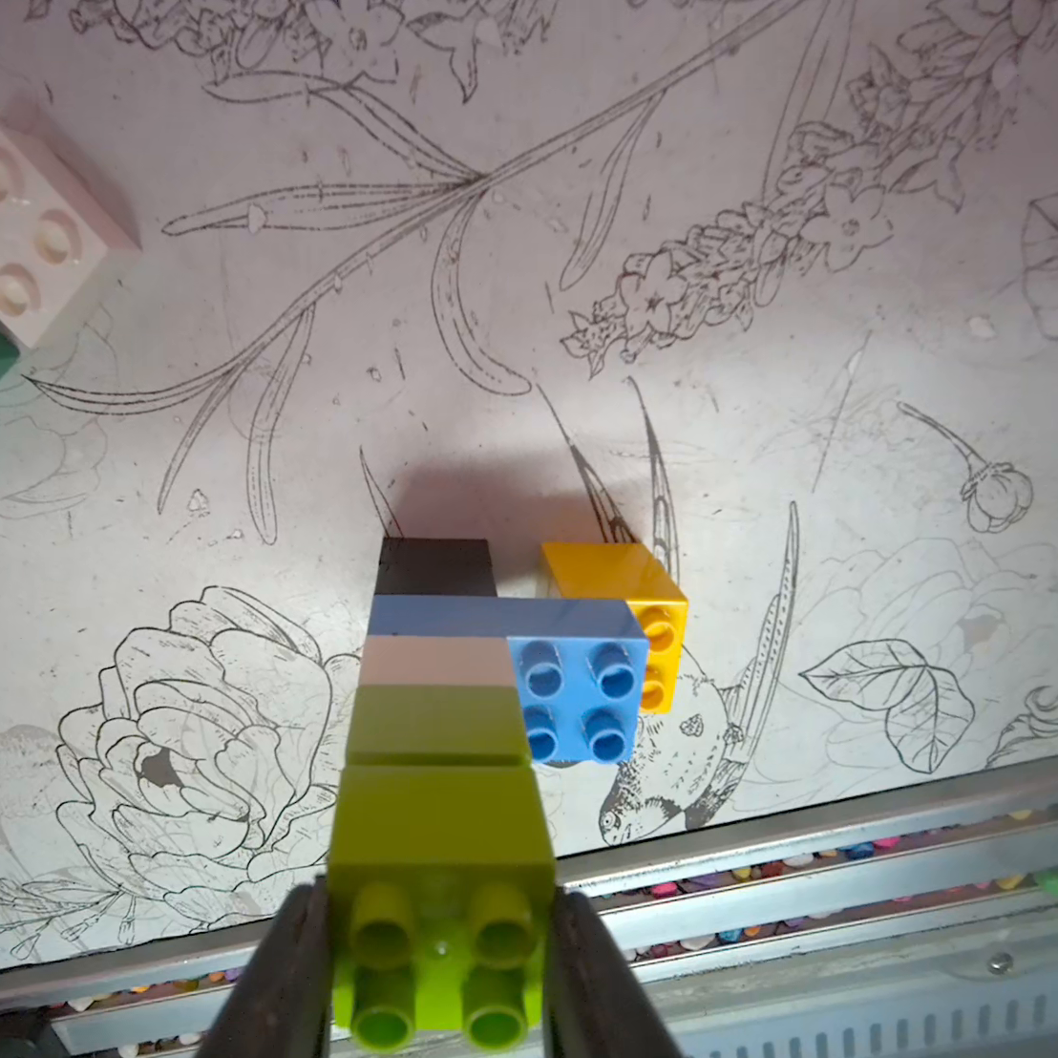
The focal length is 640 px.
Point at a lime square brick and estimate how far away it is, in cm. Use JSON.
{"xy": [410, 722], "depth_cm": 11.2}
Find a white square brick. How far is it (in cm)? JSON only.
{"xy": [21, 236], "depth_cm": 14.9}
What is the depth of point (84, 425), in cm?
18.4
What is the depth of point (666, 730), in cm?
22.2
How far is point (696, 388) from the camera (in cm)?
18.1
